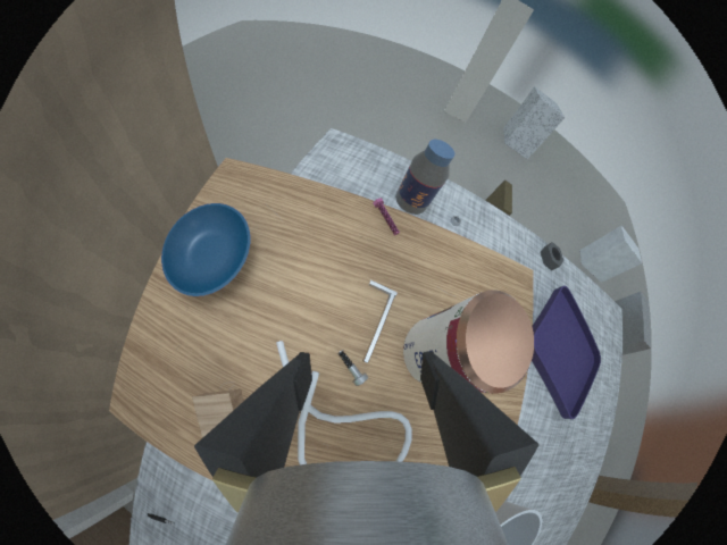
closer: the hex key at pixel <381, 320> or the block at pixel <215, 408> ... the block
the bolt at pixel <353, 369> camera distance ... 8.5 inches
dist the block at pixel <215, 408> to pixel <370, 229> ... 9.6 inches
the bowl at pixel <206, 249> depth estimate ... 9.2 inches
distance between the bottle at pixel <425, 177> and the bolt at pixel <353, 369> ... 8.1 inches
